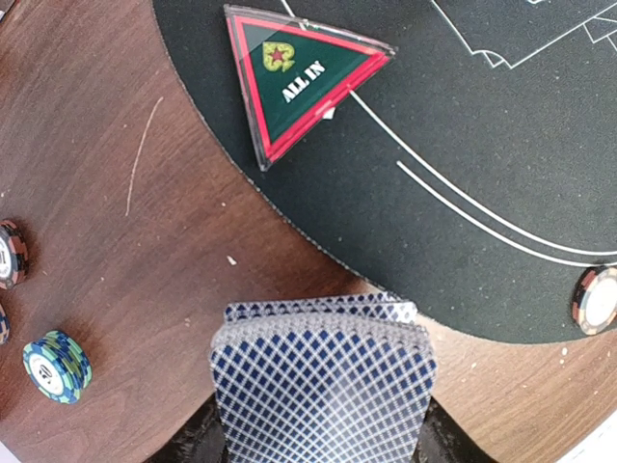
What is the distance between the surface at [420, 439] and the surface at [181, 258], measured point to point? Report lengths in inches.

4.6 inches

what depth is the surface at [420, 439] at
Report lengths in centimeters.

7.0 centimeters

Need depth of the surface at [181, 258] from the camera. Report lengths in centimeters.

13.5 centimeters

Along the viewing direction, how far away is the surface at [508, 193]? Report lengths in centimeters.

12.4 centimeters

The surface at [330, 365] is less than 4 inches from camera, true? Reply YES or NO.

YES

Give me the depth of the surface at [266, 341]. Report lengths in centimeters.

7.7 centimeters

